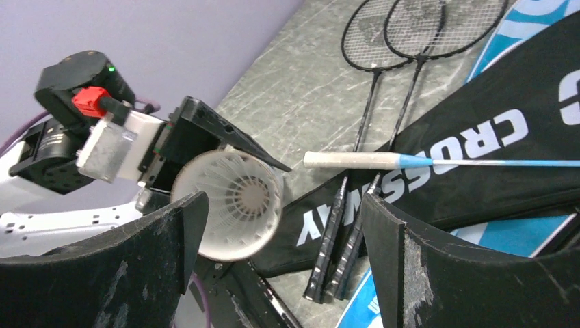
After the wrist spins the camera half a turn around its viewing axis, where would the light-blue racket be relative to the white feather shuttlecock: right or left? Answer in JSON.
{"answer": "left"}
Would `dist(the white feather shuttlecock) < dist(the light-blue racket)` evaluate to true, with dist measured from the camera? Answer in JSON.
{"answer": "yes"}
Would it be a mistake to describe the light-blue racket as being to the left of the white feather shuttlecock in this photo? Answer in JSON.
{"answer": "yes"}
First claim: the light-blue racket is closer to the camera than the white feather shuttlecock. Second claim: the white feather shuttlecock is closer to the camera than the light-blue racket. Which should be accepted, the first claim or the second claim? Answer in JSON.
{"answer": "the second claim"}
